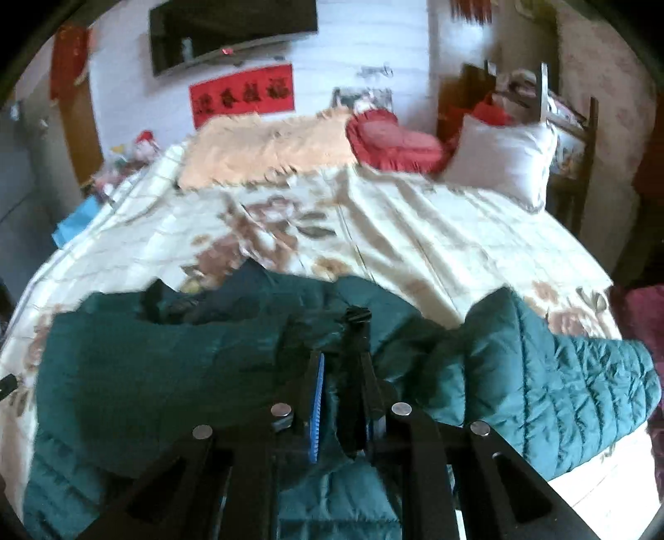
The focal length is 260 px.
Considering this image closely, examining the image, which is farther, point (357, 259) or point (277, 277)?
point (357, 259)

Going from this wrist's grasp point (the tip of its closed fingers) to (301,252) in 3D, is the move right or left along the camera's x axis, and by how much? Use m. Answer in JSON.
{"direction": "left", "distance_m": 0.046}

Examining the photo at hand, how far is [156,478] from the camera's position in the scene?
0.131ft

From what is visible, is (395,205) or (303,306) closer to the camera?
(303,306)

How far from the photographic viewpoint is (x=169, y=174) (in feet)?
2.445

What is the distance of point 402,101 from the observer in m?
0.864

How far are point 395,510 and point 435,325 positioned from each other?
160mm

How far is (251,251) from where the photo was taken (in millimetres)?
364

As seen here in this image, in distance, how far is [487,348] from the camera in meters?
0.144

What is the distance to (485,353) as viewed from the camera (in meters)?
0.143

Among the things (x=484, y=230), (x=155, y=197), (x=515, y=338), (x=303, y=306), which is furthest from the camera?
(x=155, y=197)

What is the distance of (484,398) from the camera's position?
125mm

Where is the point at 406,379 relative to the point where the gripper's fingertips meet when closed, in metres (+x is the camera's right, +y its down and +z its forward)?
(0.047, 0.020, 0.031)

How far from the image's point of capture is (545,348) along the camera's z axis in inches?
5.63

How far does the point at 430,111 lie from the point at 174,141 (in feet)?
3.980

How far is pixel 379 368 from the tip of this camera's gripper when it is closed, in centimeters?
5.6

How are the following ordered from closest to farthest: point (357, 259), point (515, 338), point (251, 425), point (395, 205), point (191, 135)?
point (251, 425) → point (515, 338) → point (357, 259) → point (395, 205) → point (191, 135)

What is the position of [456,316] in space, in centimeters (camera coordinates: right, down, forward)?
(12.6, 2.2, 24.3)

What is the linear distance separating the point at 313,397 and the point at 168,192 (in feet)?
3.251

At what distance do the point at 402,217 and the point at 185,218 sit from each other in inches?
17.68

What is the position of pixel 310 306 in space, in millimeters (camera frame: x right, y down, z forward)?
(-21, 11, 229)

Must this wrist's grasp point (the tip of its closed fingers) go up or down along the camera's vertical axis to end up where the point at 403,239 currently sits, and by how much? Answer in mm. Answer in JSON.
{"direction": "up", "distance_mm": 117}

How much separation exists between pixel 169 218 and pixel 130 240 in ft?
0.381

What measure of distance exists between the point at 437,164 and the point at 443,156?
0.162 feet

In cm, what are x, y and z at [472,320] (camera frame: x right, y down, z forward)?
(10.5, 1.9, 17.5)

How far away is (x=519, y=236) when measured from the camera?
1.250ft
